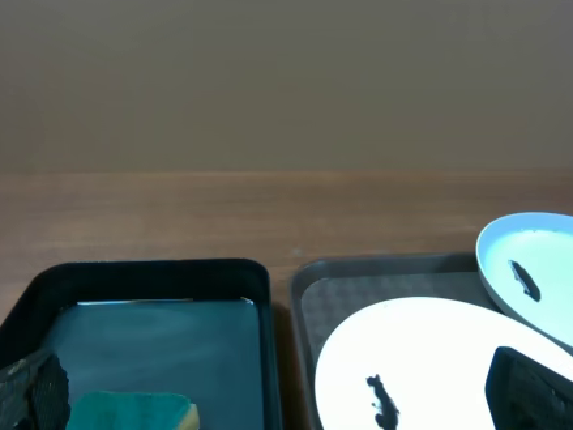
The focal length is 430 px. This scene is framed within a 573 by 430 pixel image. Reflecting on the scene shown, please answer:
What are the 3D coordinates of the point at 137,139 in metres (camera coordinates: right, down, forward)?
(-0.204, -0.103, 0.575)

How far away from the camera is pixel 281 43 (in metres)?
0.53

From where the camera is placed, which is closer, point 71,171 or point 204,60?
point 204,60

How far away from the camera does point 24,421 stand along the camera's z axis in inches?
3.13

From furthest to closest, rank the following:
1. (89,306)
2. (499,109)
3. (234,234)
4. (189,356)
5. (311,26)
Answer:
1. (499,109)
2. (311,26)
3. (234,234)
4. (89,306)
5. (189,356)

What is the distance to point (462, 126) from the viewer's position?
1.958ft

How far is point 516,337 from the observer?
1.035 ft

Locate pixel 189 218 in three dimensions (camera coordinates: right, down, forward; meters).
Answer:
(-0.111, 0.005, 0.486)

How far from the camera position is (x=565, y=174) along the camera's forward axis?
61.5 cm

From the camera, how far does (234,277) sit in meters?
0.35

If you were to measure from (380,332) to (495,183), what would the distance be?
0.36m

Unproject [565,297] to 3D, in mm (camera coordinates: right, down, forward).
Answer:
(243, 72, 370)

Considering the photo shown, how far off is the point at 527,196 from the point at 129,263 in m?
0.49

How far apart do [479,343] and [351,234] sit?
0.585ft

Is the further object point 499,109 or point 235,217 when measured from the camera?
point 499,109

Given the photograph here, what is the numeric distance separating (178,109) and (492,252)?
1.351 ft

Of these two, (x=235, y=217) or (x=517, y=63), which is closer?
(x=235, y=217)

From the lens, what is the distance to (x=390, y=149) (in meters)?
0.61

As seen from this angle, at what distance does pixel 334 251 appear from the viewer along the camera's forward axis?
43.5cm

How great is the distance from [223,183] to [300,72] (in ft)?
0.58

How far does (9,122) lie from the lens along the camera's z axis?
21.65 inches

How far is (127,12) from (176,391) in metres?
0.43

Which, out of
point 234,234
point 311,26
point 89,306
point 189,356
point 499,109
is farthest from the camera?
point 499,109
